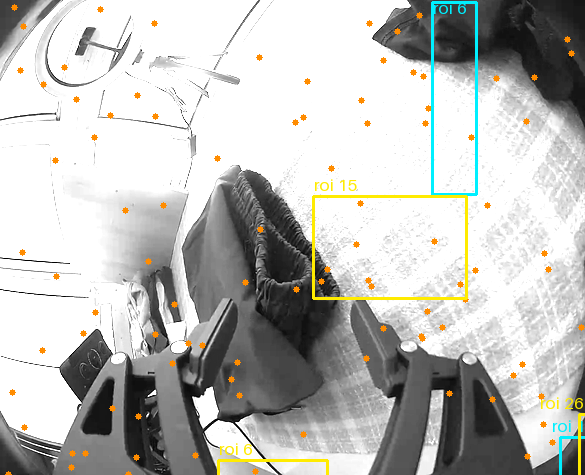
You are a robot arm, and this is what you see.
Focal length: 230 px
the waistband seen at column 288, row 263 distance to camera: 15.7 centimeters.
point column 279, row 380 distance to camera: 13.0 centimeters.
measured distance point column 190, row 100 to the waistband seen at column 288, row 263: 54.3 centimeters.
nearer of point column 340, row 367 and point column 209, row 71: Point column 340, row 367.
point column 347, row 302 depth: 14.3 centimeters.
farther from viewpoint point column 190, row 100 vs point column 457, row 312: Point column 190, row 100.
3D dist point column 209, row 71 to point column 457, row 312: 46.9 centimeters.
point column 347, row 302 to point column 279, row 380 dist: 7.0 centimeters.
